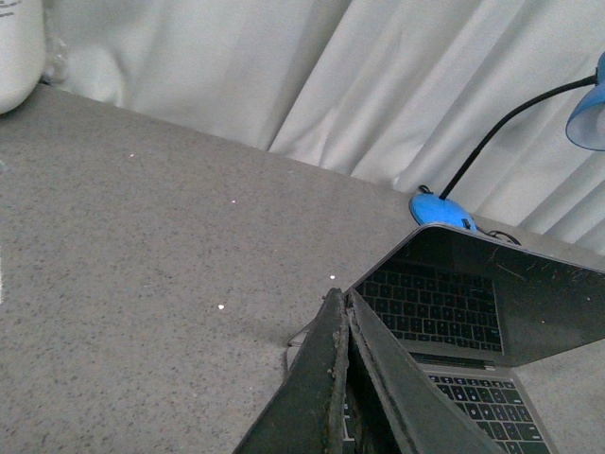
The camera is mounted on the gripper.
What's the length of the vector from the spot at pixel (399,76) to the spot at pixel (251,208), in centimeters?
30.8
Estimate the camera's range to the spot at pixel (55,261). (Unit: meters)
0.329
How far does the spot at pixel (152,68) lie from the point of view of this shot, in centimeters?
51.9
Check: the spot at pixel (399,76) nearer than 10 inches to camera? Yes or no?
no
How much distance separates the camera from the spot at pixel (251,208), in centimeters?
49.7
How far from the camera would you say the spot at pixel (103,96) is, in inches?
21.2
